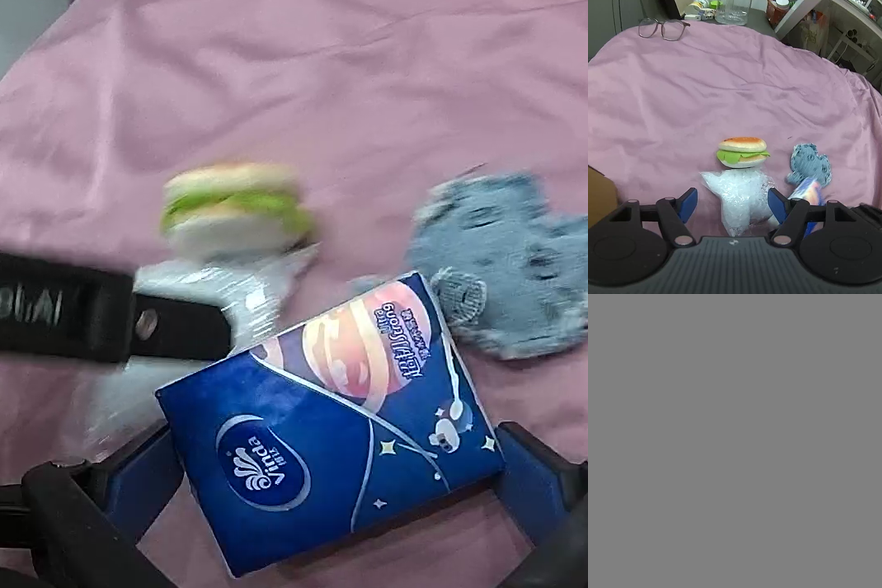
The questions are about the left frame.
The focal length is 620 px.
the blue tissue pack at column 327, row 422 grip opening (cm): 6
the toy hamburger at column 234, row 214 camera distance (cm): 20
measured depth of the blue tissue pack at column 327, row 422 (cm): 12
